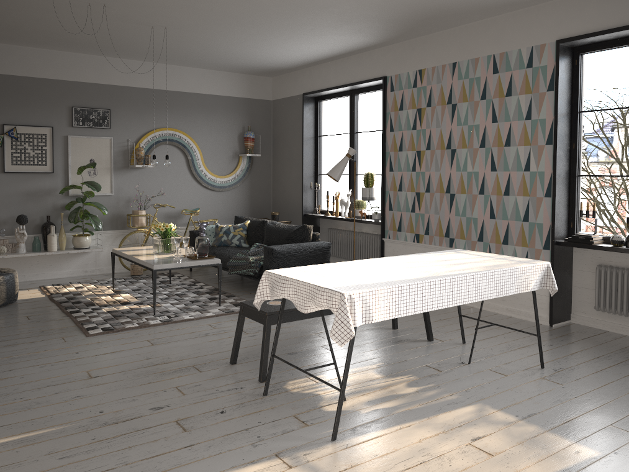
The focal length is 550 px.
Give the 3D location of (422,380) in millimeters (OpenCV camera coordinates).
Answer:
(732, 975, 3799)

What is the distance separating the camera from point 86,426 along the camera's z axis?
10.1 ft

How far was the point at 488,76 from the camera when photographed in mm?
5534

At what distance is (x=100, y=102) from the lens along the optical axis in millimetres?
7434

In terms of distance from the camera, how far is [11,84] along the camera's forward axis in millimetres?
6796

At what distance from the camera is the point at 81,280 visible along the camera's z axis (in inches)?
283

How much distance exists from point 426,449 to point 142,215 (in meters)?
5.79

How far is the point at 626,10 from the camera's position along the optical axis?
4.41m

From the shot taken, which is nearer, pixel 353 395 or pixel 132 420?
pixel 132 420

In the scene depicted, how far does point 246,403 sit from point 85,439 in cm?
91

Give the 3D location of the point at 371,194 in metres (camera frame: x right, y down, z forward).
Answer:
(0.73, -0.55, 7.11)

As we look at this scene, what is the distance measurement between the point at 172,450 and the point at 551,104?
14.1 feet

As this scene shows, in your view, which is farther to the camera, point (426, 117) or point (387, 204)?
point (387, 204)

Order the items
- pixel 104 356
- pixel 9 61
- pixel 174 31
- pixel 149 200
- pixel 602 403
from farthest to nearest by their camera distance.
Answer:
pixel 149 200
pixel 9 61
pixel 174 31
pixel 104 356
pixel 602 403

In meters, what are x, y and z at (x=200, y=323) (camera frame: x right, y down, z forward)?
(-1.06, 0.81, 5.18)

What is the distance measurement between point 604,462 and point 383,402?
1.20 metres

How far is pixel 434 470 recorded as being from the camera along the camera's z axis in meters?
2.67

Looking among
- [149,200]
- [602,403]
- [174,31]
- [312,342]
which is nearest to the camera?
[602,403]

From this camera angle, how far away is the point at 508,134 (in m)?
5.40

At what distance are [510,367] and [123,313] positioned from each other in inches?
141

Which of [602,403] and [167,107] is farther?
[167,107]

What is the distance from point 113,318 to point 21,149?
311cm

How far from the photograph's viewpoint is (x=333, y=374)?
3.91 m
